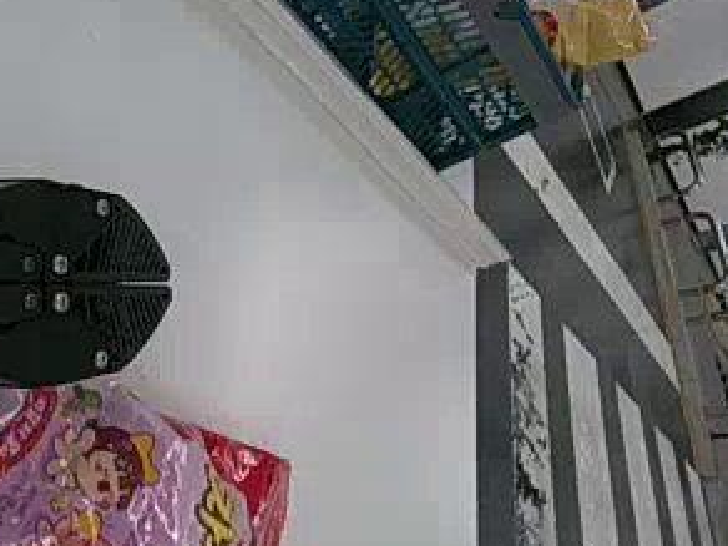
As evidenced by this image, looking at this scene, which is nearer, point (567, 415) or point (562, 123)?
point (567, 415)

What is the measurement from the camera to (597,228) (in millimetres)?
4735

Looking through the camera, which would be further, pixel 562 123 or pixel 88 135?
pixel 562 123

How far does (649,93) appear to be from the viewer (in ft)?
30.21

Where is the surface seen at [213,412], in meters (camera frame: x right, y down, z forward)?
(-0.081, 0.075, 0.286)

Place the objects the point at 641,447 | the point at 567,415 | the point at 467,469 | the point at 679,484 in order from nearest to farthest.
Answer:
the point at 467,469 → the point at 567,415 → the point at 641,447 → the point at 679,484

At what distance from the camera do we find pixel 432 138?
0.53 metres

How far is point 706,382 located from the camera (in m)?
6.25

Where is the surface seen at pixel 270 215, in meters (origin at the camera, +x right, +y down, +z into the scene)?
(-0.064, -0.039, 0.364)

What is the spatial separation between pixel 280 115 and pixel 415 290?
0.626 feet

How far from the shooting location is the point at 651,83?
29.888ft

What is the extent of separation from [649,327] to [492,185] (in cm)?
327.3

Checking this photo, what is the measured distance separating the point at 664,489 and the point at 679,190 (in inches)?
226.44

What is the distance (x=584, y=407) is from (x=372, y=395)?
311.3 cm

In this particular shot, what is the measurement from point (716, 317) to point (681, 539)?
3.56 metres

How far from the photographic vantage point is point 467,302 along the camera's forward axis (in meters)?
0.56

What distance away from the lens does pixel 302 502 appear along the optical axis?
0.32 meters

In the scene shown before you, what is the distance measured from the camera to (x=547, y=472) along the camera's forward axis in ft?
8.21

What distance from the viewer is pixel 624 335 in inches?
174.54

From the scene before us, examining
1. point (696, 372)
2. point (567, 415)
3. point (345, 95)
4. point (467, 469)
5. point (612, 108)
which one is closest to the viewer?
point (345, 95)

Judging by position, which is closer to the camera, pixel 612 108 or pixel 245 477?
pixel 245 477

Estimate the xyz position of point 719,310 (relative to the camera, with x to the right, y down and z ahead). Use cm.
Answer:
(443.5, 47.0, 695.3)

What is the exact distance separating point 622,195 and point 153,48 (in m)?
6.63
